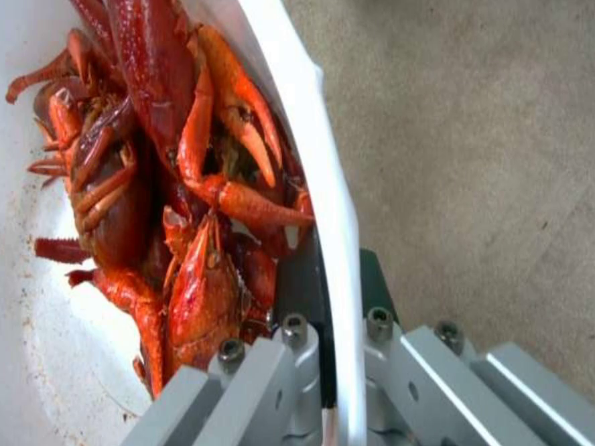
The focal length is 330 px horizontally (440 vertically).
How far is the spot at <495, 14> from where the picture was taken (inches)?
23.1 inches
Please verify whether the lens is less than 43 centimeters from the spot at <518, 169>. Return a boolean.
False
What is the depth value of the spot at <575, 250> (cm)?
56.8 centimeters
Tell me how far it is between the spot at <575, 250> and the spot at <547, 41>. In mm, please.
275 millimeters
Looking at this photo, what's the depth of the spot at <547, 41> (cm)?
55.1 centimeters
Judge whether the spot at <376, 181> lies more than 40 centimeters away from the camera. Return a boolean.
True
